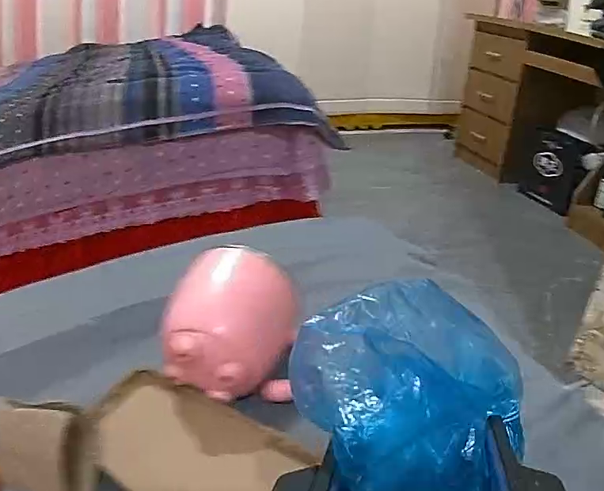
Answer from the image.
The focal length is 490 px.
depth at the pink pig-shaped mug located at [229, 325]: 0.3 m
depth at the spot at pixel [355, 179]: 2.0 m
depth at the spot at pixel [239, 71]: 1.2 m
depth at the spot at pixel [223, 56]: 1.4 m
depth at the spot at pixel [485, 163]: 2.1 m
